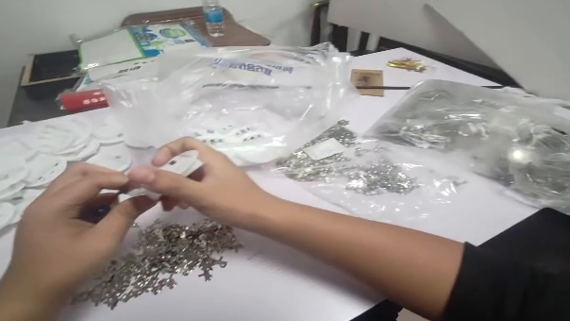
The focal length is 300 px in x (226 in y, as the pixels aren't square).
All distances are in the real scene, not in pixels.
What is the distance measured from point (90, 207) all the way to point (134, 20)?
1.207 meters

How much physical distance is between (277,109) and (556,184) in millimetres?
452

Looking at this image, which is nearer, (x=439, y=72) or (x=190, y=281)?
(x=190, y=281)

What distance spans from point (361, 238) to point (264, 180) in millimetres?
203

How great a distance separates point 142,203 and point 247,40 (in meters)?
0.966

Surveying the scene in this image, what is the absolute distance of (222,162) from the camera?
260 mm

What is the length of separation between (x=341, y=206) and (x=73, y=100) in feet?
2.090

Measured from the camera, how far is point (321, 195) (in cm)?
40.6

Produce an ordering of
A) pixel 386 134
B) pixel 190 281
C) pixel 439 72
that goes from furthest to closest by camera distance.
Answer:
1. pixel 439 72
2. pixel 386 134
3. pixel 190 281

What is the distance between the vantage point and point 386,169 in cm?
44.7

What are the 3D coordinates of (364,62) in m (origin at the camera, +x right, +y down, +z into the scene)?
(0.210, -0.344, 0.759)

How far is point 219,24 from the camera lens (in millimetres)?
1007

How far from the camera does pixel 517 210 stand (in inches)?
15.78

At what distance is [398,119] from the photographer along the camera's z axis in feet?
1.579

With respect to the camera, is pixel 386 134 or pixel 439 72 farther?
pixel 439 72

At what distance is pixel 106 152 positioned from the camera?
481mm

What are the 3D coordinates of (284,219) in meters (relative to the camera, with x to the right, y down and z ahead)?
(-0.001, 0.063, 0.247)

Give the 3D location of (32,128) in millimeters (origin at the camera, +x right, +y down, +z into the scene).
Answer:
(-386, -65, 450)

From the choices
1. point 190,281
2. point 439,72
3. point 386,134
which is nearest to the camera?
point 190,281

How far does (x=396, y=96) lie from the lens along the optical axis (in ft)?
2.019

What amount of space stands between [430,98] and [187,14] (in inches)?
45.70

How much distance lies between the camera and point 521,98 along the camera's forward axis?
0.483 m
